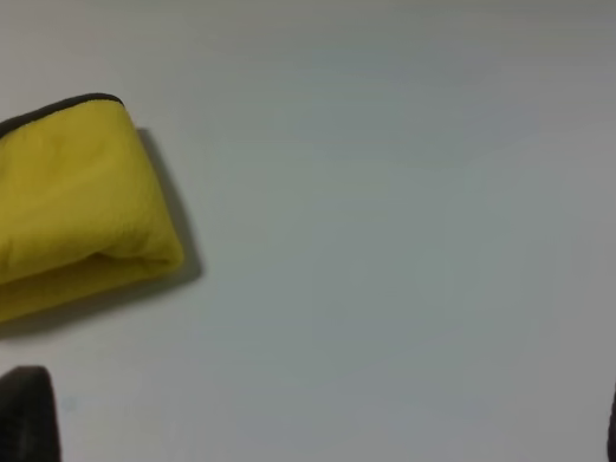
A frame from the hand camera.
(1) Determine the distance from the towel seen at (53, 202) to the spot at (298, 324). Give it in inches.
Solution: 6.4
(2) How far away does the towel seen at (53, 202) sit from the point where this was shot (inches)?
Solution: 17.0
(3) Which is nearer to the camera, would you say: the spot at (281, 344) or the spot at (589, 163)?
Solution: spot at (281, 344)
